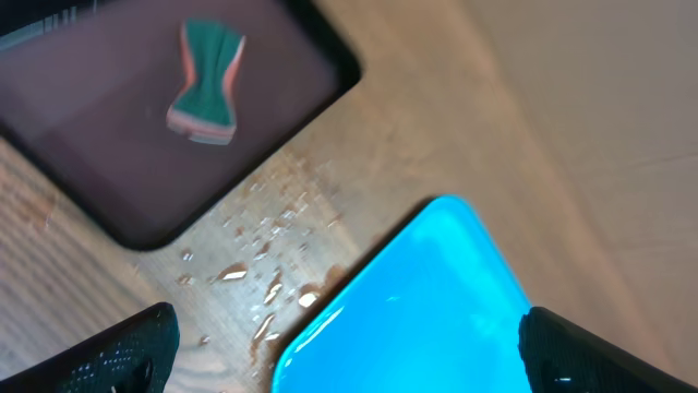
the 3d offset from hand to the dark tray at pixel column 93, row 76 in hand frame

left by 19.7 centimeters; up by 3.7 centimeters; forward by 21.2 centimeters

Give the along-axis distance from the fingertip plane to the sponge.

20.9 centimeters

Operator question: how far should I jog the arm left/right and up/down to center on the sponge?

left by 11.7 centimeters; up by 0.4 centimeters

